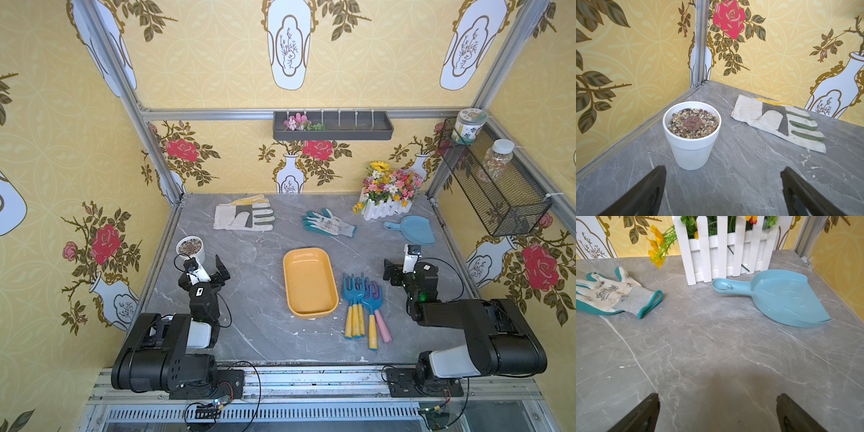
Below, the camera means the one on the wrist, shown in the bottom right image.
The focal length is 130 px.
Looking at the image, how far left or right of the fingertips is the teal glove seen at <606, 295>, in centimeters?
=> 22.2 cm left.
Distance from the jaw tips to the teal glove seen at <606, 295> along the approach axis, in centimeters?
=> Approximately 19.1 cm.
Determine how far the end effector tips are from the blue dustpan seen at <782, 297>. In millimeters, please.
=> Approximately 234 mm.
